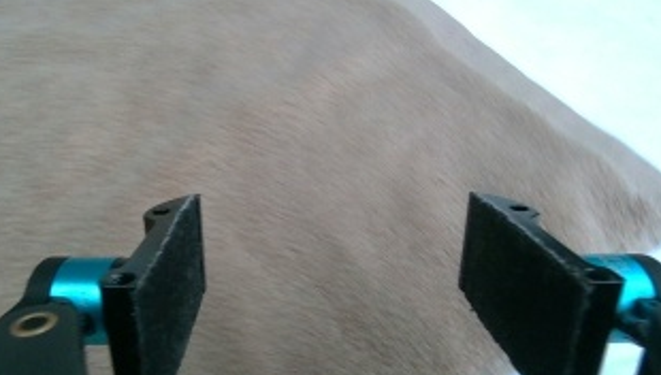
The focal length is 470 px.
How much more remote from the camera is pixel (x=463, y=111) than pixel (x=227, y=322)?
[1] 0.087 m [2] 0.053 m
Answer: 2
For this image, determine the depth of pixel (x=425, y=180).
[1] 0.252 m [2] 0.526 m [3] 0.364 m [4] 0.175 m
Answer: 4
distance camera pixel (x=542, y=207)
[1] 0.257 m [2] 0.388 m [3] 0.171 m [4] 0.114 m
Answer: 3
